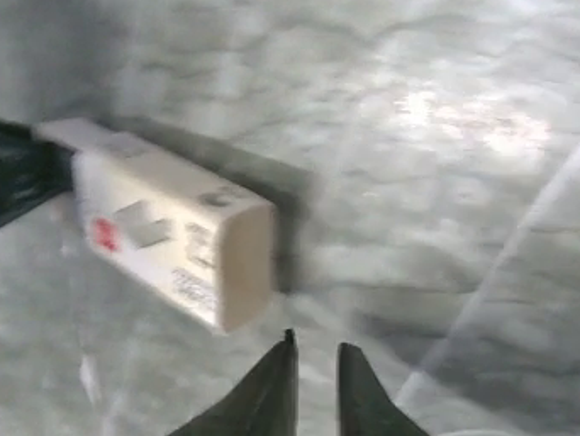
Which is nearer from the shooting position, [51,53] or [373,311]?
[373,311]

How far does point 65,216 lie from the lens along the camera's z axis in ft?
0.726

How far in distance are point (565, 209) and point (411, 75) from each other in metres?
0.038

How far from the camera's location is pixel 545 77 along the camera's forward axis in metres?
0.112

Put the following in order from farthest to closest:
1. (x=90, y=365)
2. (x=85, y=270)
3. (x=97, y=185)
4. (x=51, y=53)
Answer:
(x=90, y=365)
(x=85, y=270)
(x=51, y=53)
(x=97, y=185)

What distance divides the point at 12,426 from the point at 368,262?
0.246m

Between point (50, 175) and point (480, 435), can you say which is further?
point (50, 175)

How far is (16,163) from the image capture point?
7.25 inches

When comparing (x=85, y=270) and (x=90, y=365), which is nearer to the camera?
(x=85, y=270)

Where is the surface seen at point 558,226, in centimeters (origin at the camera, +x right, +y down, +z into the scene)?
(4.9, 0.1, 11.8)

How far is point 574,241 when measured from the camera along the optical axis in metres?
0.118

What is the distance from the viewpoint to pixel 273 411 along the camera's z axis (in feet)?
0.338

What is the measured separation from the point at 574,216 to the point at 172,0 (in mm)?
101

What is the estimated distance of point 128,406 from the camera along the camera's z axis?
0.242 m

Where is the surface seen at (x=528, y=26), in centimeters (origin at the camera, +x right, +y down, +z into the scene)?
(4.0, -3.2, 11.1)

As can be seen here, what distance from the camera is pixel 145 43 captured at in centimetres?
17.0

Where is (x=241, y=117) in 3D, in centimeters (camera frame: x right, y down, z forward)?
(-1.1, -2.3, 15.9)

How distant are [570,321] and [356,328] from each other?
0.171 feet

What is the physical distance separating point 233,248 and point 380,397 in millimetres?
55

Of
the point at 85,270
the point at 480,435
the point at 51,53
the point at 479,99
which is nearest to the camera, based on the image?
the point at 479,99

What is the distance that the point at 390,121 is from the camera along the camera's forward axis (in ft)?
0.438

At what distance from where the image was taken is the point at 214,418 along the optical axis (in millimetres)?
98
